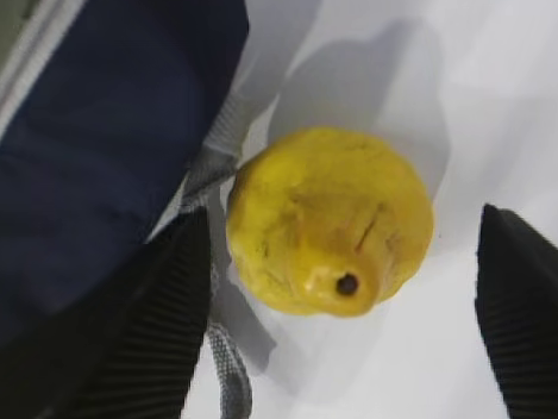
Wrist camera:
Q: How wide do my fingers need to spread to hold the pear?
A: 8 centimeters
